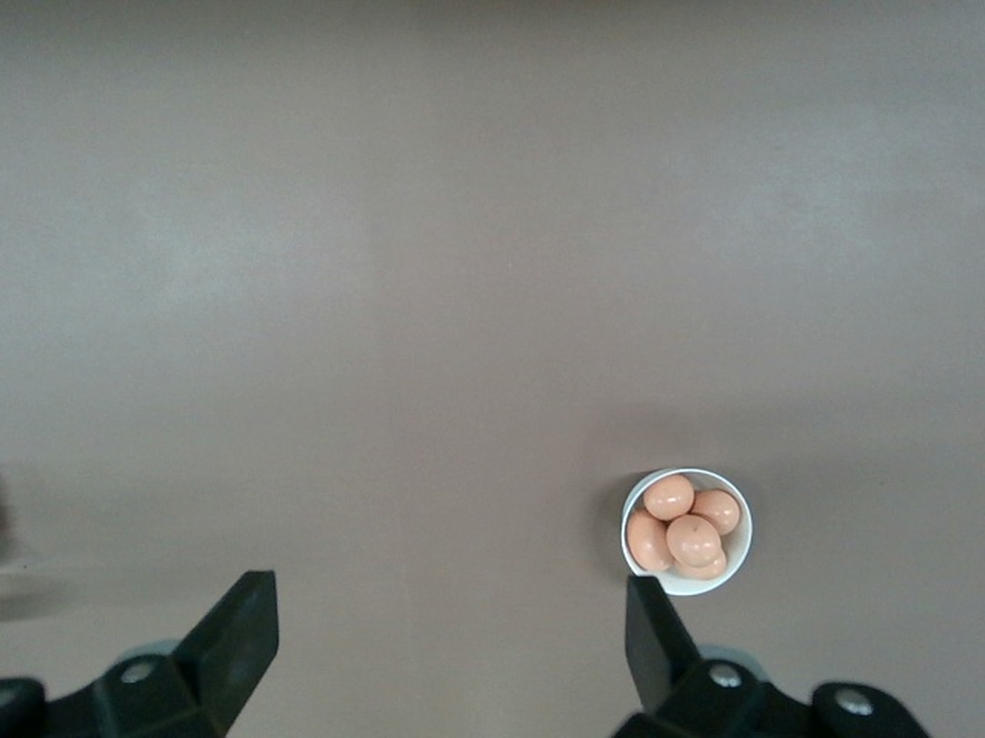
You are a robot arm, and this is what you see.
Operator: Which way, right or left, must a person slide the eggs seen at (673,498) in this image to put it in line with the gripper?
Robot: Left.
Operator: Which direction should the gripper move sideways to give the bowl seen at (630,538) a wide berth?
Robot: Left.
